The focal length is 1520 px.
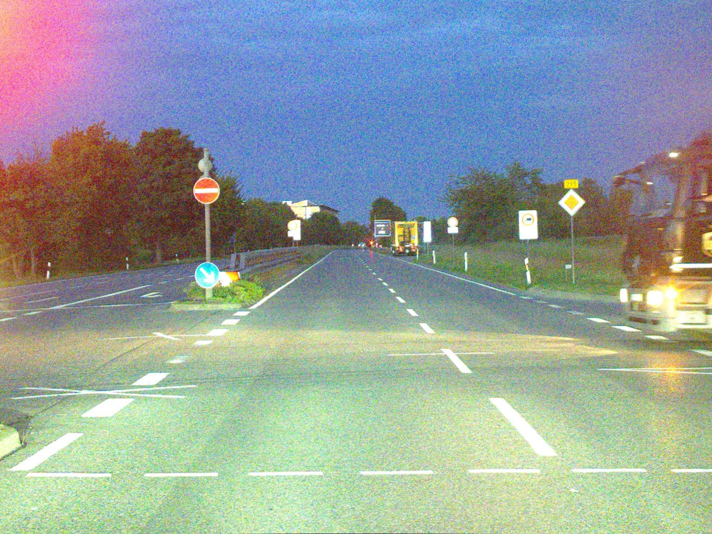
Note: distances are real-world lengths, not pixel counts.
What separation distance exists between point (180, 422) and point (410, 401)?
2.63 metres

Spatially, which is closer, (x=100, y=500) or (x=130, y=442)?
(x=100, y=500)

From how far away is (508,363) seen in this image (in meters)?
19.5

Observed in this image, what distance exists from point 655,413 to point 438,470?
162 inches

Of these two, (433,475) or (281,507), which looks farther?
(433,475)

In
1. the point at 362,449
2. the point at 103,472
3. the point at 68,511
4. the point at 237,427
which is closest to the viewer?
the point at 68,511

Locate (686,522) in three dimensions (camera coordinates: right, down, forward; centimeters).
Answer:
(180, 138, 832)

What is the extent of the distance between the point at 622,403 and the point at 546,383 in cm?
215

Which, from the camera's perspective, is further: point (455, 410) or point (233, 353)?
point (233, 353)

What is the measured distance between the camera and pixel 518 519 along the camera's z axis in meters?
8.41

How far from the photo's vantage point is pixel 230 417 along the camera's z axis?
44.0 feet

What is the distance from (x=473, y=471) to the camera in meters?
10.3

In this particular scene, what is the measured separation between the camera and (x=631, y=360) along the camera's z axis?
65.4 feet

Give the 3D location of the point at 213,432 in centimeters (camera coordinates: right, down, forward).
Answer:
(-115, 133, 1238)

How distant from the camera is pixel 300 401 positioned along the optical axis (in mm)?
14635

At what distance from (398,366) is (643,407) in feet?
16.7

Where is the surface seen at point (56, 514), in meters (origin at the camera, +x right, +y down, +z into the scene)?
(-1.72, 1.42, 8.78)

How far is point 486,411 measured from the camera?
13.8m

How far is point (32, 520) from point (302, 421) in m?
4.77

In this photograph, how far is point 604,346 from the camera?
22787 millimetres

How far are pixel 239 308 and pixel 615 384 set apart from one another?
17686 millimetres

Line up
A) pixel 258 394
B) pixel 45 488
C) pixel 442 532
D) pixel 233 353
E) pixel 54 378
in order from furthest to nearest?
1. pixel 233 353
2. pixel 54 378
3. pixel 258 394
4. pixel 45 488
5. pixel 442 532

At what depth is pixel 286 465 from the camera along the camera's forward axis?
10448 millimetres
